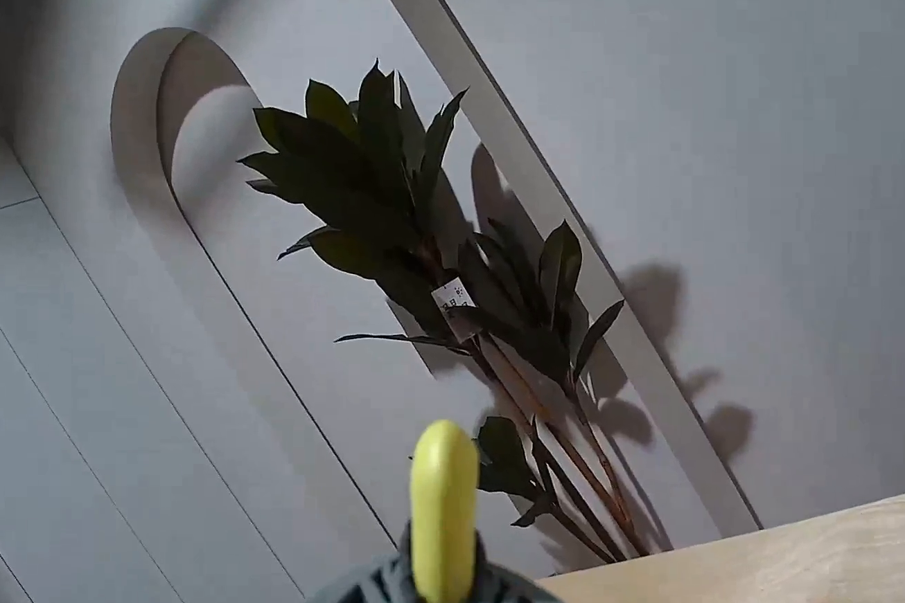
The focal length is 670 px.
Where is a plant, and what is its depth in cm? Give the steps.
Pixel: (359, 163)
Endpoints: (305, 103), (624, 492)
Size in the image = sqrt((624 - 305)**2 + (492 - 103)**2) = 503 px
Real size ~ 107.8 cm
Distance from the camera = focal length * real size / size in the image = 670 * 107.8 / 503 = 143.6 cm
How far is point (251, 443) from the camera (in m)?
2.39
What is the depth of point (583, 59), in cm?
143.6
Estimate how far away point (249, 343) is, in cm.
237.8
